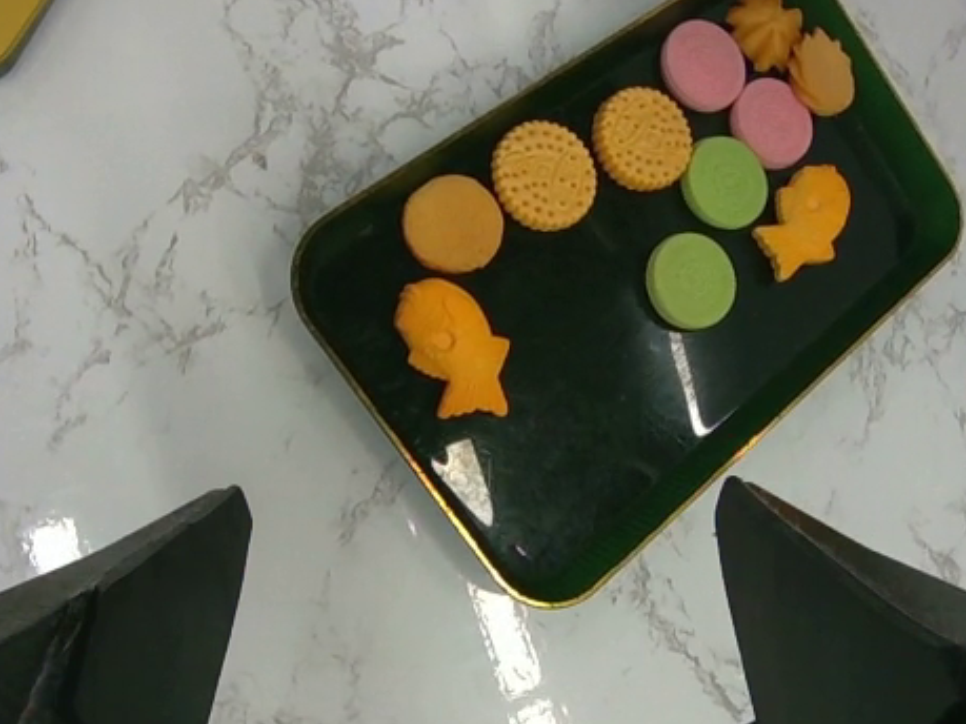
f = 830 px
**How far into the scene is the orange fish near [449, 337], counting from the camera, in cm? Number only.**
32.6

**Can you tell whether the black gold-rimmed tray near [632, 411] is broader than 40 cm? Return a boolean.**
False

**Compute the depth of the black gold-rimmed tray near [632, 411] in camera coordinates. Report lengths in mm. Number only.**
368

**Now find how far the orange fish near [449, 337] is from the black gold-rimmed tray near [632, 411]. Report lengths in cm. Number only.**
9.4

